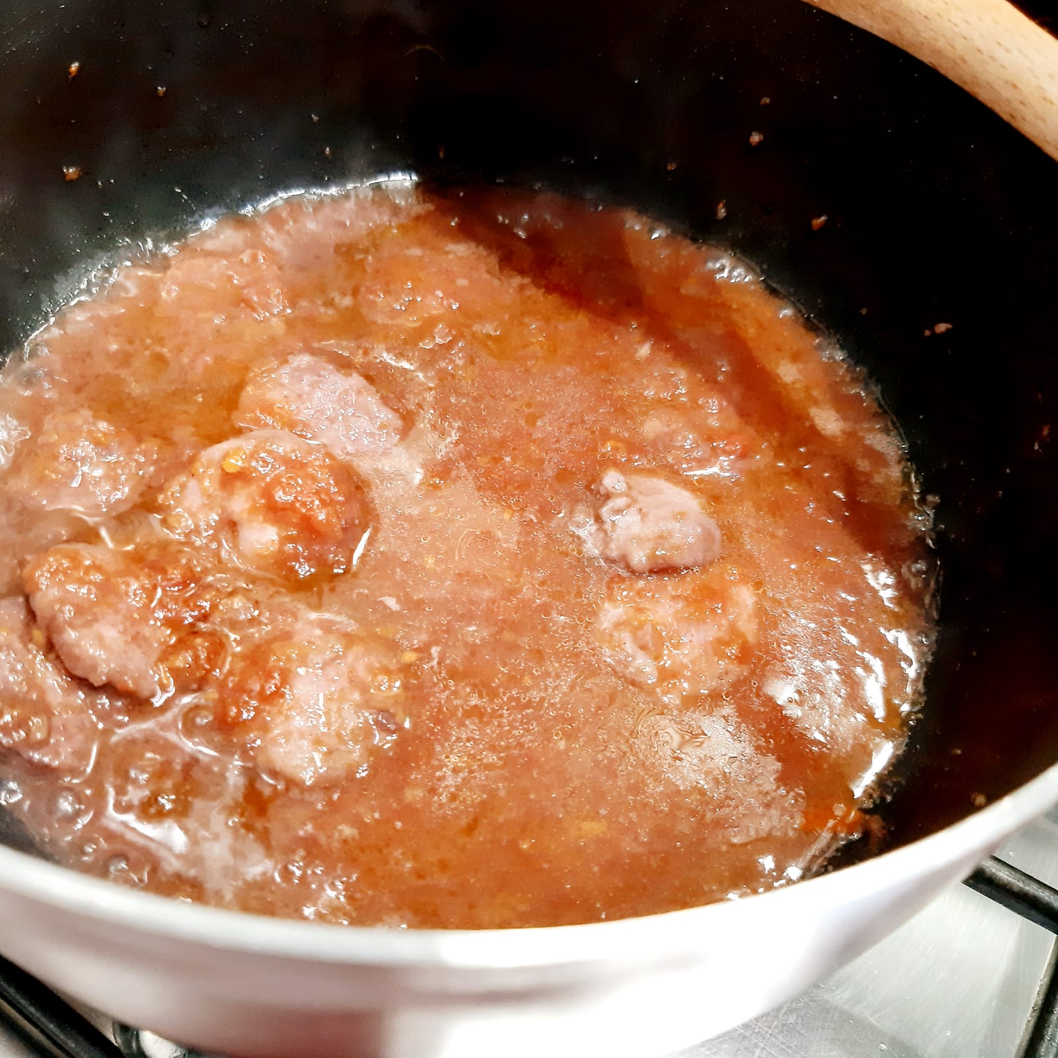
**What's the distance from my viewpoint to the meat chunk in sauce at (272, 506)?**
344 millimeters

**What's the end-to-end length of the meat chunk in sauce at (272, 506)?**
48 millimeters

